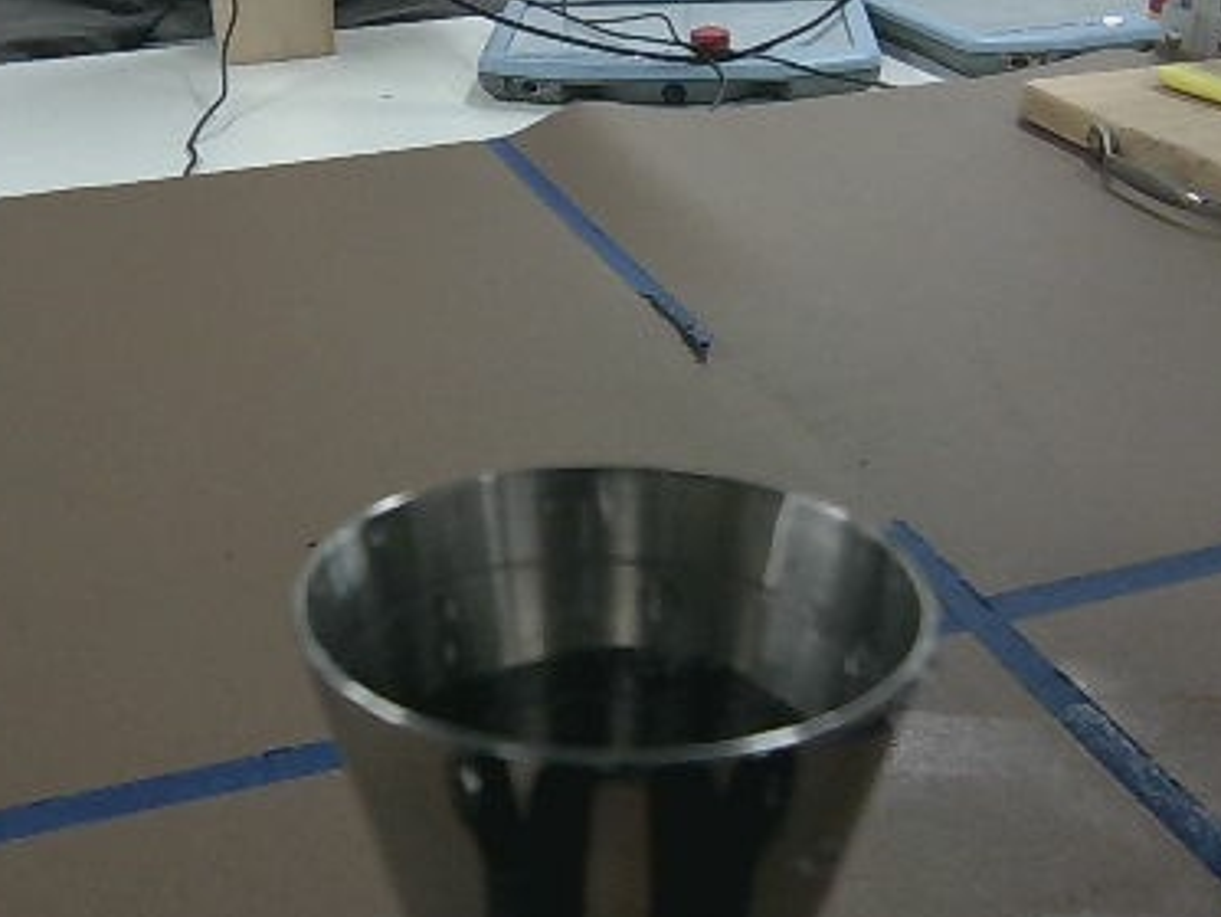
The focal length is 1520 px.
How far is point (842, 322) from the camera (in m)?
0.51
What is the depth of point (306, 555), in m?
0.40
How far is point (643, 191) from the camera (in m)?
0.64
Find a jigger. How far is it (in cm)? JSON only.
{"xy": [613, 692], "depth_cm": 14.9}
